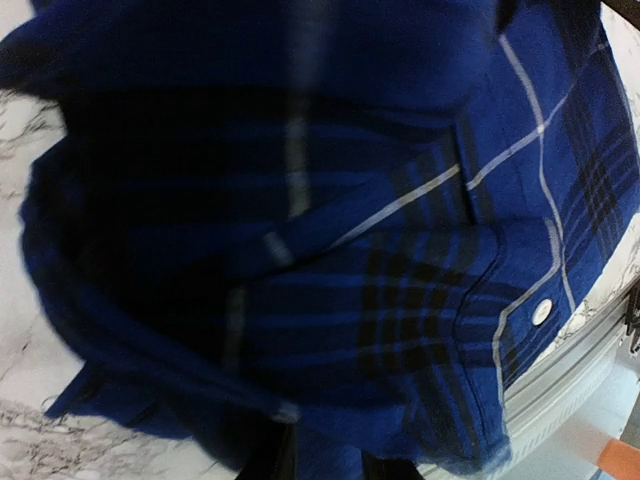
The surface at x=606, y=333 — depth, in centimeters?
Somewhere near 27 cm.
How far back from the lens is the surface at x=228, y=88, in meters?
Estimated at 0.09 m.
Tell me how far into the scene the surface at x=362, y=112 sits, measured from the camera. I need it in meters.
The depth is 0.10 m.
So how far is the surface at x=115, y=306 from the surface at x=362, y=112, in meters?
Somewhere around 0.10 m.
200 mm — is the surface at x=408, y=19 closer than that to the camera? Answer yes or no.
Yes
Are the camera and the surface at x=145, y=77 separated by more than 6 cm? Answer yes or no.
Yes
